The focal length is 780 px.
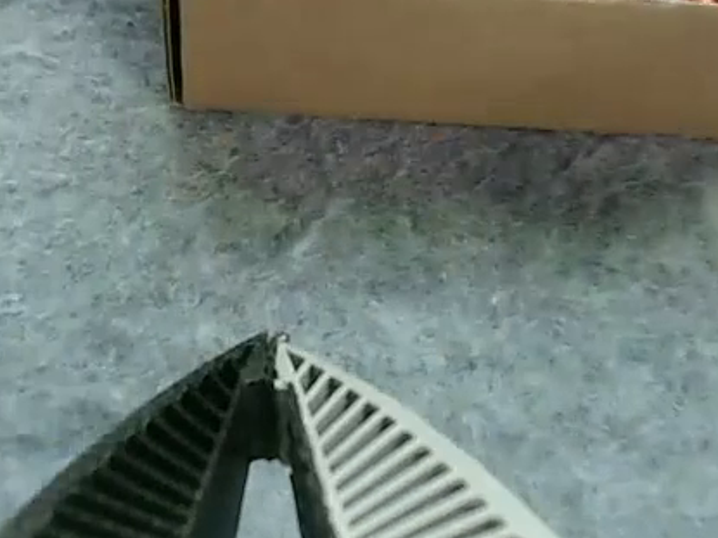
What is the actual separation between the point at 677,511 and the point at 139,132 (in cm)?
13.7

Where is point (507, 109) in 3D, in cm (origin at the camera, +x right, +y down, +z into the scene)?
(3.3, -3.5, 17.5)

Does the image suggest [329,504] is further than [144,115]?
No

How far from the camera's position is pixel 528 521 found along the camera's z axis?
90 millimetres

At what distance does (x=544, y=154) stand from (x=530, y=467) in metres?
0.071

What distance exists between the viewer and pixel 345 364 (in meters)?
0.160

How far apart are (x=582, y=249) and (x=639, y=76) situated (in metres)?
0.039

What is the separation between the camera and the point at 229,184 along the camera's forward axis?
0.167 metres

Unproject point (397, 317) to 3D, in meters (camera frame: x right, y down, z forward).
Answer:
(0.008, 0.010, 0.165)

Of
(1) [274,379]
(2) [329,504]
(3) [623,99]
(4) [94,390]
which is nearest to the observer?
(2) [329,504]

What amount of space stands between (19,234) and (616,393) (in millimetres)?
128

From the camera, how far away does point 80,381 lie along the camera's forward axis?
15.0 centimetres

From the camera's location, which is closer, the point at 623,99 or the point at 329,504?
the point at 329,504

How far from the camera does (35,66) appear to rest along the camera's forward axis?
16.7 cm

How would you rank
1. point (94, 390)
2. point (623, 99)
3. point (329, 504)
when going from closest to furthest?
1. point (329, 504)
2. point (94, 390)
3. point (623, 99)

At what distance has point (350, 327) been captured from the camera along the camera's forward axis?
16.3cm

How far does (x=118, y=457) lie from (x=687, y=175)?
147 millimetres

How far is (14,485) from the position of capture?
0.142 meters

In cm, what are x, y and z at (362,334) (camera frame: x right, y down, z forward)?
(0.1, 1.4, 16.3)

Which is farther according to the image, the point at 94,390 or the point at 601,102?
the point at 601,102

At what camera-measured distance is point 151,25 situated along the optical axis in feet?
0.576

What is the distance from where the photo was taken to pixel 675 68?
0.159 metres

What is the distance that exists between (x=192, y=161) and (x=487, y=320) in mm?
72
